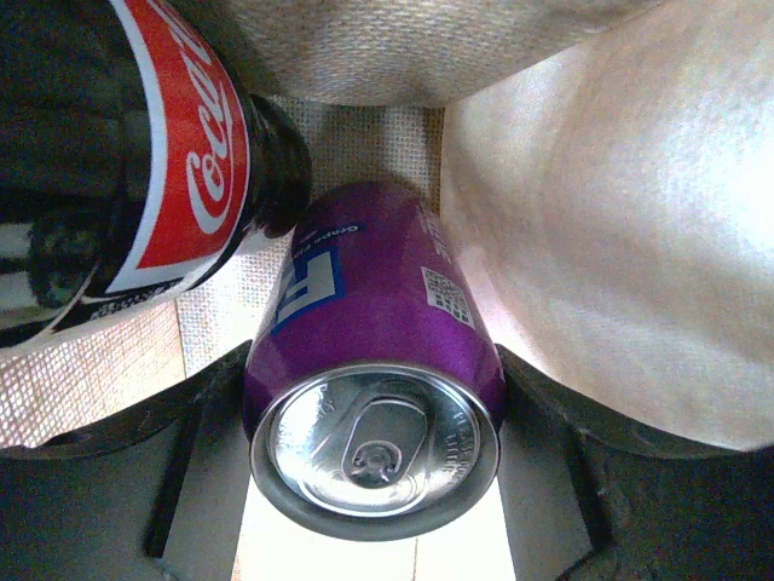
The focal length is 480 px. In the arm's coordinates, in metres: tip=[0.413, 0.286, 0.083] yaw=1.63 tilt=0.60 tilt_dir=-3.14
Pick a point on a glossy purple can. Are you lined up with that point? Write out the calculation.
Glossy purple can: at (376, 304)
Where the gripper would land if it went straight down: (373, 352)
Gap right in the picture ≈ 0.001 m
Gap up in the picture ≈ 0.027 m
Picture right, in the arm's axes = (cos(yaw), sin(yaw)) = (cos(1.63), sin(1.63)) = (-0.059, 0.998)
Picture up, in the arm's axes = (-sin(yaw), cos(yaw)) = (-0.998, -0.059)
Move = gap right × picture right + gap up × picture up = 0.001 × (-0.059, 0.998) + 0.027 × (-0.998, -0.059) = (-0.027, -0.001) m
Target = tip + move = (0.413, 0.286) + (-0.027, -0.001) = (0.386, 0.285) m
Distance to move = √((-0.027)² + (-0.001)²) = 0.027 m
Lined up (within 0.02 m)? 0.027 ≥ 0.02, so no
